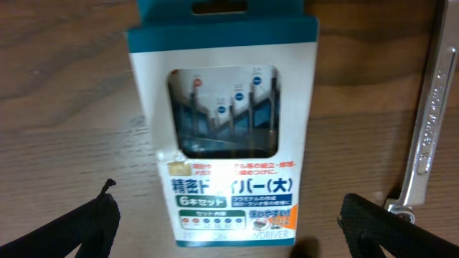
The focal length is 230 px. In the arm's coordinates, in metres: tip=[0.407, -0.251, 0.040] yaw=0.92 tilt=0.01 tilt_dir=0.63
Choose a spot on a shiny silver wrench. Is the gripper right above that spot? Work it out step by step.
Shiny silver wrench: pixel (440, 68)
Going straight down, the gripper lands at: (226, 175)
Gap right in the picture ≈ 0.102 m
Gap up in the picture ≈ 0.051 m
Picture right, in the arm's axes = (cos(yaw), sin(yaw)) = (cos(0.92), sin(0.92)) = (0.606, 0.796)
Picture up, in the arm's axes = (-sin(yaw), cos(yaw)) = (-0.796, 0.606)
Move = gap right × picture right + gap up × picture up = 0.102 × (0.606, 0.796) + 0.051 × (-0.796, 0.606) = (0.021, 0.112) m
Goal = tip + move = (0.407, -0.251) + (0.021, 0.112) = (0.428, -0.139) m
Distance to move = √(0.021² + 0.112²) = 0.114 m
Lined up (within 0.02 m)? 0.114 ≥ 0.02, so no
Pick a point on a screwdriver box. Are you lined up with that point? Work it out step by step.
Screwdriver box: pixel (224, 64)
Going straight down, the gripper lands at: (226, 175)
Gap right in the picture ≈ -0.002 m
Gap up in the picture ≈ 0.055 m
Picture right, in the arm's axes = (cos(yaw), sin(yaw)) = (cos(0.92), sin(0.92)) = (0.606, 0.796)
Picture up, in the arm's axes = (-sin(yaw), cos(yaw)) = (-0.796, 0.606)
Move = gap right × picture right + gap up × picture up = -0.002 × (0.606, 0.796) + 0.055 × (-0.796, 0.606) = (-0.045, 0.032) m
Goal = tip + move = (0.407, -0.251) + (-0.045, 0.032) = (0.362, -0.219) m
Distance to move = √((-0.045)² + 0.032²) = 0.055 m
Lined up (within 0.02 m)? 0.055 ≥ 0.02, so no
